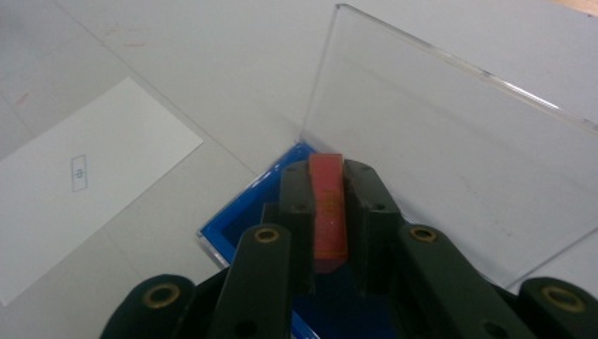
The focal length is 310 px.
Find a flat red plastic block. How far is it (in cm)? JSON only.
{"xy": [329, 212], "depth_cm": 9.4}
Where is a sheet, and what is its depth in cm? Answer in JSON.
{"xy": [78, 184], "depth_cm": 21.1}
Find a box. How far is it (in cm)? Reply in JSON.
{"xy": [452, 134], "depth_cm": 21.0}
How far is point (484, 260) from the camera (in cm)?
16.9
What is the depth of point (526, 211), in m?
0.181
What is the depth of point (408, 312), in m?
0.066
